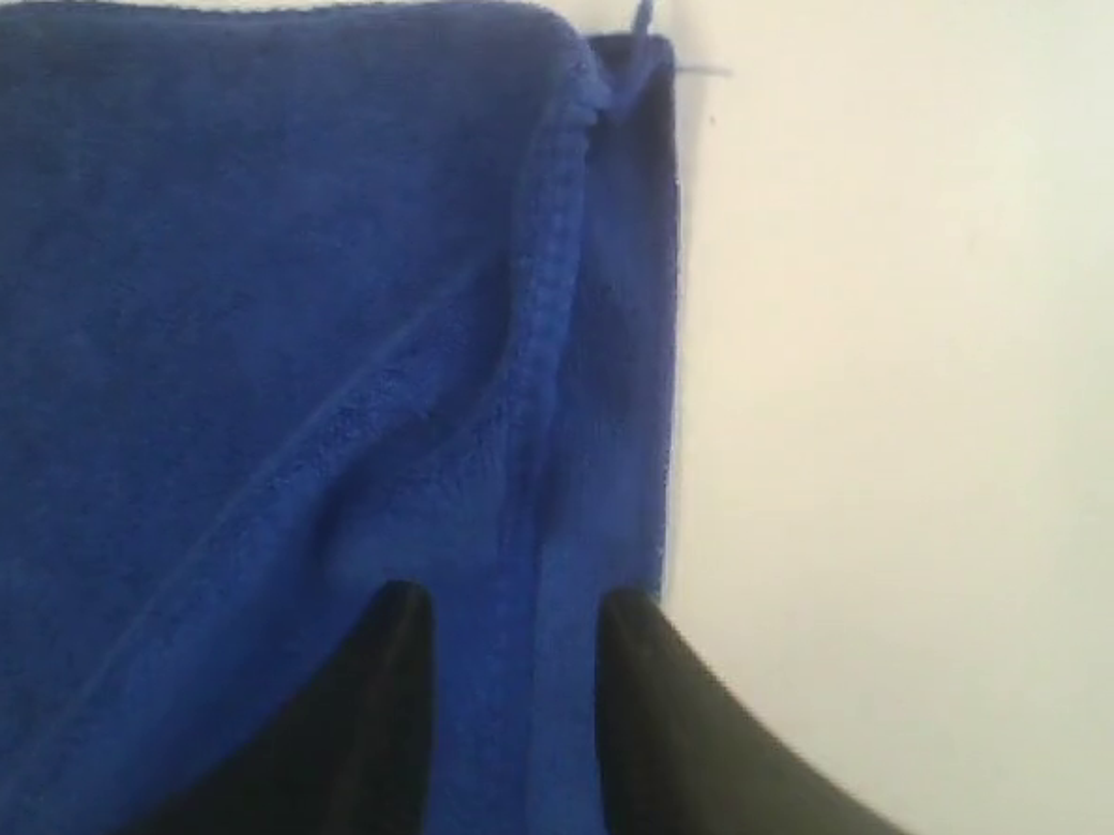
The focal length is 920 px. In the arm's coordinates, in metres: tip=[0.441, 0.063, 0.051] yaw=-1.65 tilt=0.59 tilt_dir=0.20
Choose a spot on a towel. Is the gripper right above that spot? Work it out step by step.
Towel: pixel (195, 282)
Where the gripper would land: (544, 645)
Offset right in the image ~ -0.070 m
Offset up in the image ~ 0.069 m
Image right, in the arm's axes = (cos(yaw), sin(yaw)) = (cos(-1.65), sin(-1.65)) = (-0.079, -0.997)
Image up, in the arm's axes = (-sin(yaw), cos(yaw)) = (0.997, -0.079)
Move = offset right * image right + offset up * image up = -0.070 * (-0.079, -0.997) + 0.069 * (0.997, -0.079) = (0.074, 0.064) m
Goal = tip + move = (0.441, 0.063) + (0.074, 0.064) = (0.515, 0.127) m
Length of the move = sqrt(0.074**2 + 0.064**2) = 0.098 m
Lined up (within 0.02 m)? 0.098 >= 0.02, so no
